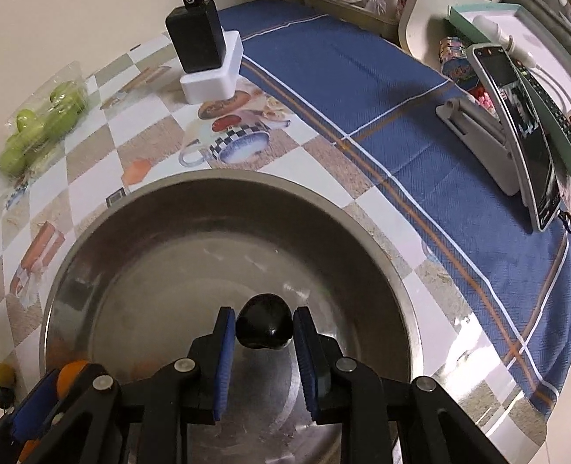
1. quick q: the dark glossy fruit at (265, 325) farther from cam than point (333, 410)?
yes
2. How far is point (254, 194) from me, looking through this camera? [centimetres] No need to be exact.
It's roughly 15 centimetres from the lens.
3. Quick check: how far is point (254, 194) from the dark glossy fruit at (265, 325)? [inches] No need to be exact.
Estimated: 3 inches.
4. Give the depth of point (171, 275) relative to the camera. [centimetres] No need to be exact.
Depth: 16 centimetres.
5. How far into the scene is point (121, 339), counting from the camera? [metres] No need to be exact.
0.14 metres or so.
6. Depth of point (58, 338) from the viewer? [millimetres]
It's about 121 millimetres away.
